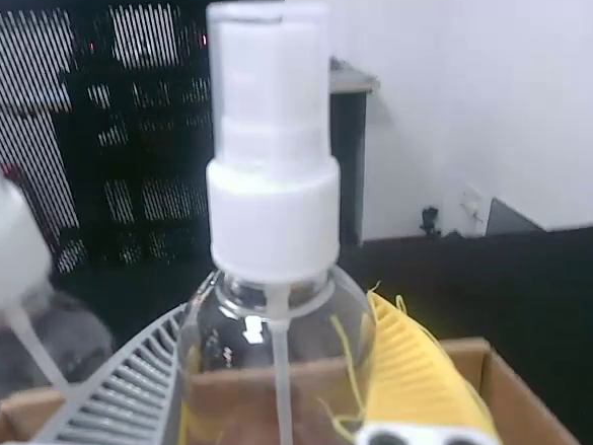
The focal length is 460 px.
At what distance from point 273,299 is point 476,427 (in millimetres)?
41

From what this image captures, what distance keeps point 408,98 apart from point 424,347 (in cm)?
157.6

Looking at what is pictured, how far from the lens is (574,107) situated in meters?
1.047

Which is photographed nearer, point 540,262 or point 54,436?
point 54,436

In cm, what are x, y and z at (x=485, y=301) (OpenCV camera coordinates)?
(11.4, 4.8, 28.6)

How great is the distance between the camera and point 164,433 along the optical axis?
0.269 feet

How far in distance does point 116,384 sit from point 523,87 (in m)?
1.348

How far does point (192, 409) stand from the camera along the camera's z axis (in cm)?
9.1

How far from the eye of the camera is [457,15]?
150.5cm

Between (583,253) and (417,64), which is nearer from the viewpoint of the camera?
(583,253)

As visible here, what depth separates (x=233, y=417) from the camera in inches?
3.44

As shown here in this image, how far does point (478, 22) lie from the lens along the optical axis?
4.583 feet

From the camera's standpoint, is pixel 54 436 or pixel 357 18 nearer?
pixel 54 436

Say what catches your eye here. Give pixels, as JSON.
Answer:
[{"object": "capped bottle", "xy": [268, 229]}]

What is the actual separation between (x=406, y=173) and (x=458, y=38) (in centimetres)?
46.0

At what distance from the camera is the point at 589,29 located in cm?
99.5

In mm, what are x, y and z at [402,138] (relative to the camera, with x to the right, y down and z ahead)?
(367, -291, 1613)

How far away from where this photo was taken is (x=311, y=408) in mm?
88
